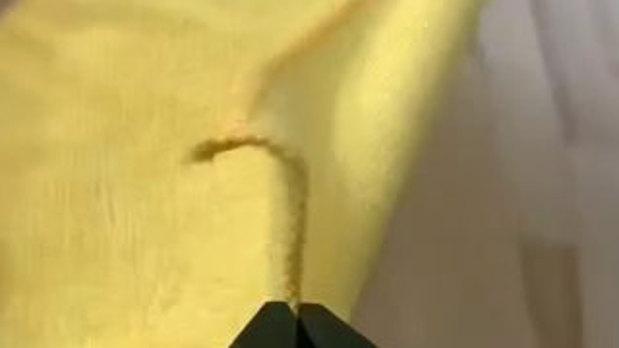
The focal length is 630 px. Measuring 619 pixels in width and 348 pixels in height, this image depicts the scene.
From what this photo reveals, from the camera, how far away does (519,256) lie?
12.02 inches

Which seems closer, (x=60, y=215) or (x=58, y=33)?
(x=60, y=215)

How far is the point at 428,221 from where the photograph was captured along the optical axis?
30.4 centimetres

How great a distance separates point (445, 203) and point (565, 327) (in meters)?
0.077

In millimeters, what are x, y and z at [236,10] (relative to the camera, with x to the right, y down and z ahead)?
(-41, -90, 351)

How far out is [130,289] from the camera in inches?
9.10

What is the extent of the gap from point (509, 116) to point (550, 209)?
6.4 centimetres

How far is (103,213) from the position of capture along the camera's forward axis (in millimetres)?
249

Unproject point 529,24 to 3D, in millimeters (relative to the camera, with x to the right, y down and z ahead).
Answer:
(144, -98, 439)

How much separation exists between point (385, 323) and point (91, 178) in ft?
0.452

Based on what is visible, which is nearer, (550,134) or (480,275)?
(480,275)

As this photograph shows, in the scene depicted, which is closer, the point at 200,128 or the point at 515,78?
the point at 200,128

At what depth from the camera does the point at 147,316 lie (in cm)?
22.6

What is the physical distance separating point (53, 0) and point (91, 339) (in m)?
0.192

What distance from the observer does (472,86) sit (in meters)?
0.380

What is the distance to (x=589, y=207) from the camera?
340mm

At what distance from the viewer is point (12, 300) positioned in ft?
0.711

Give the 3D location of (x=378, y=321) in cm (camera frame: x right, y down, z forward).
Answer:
(2.8, 6.2, 26.1)

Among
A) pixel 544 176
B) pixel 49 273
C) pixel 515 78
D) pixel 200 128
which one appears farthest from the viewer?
pixel 515 78

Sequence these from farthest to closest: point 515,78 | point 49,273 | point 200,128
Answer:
point 515,78 → point 200,128 → point 49,273

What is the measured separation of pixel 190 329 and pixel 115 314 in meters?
0.029

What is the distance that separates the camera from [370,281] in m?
0.273

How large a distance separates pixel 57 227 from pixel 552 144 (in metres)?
0.268
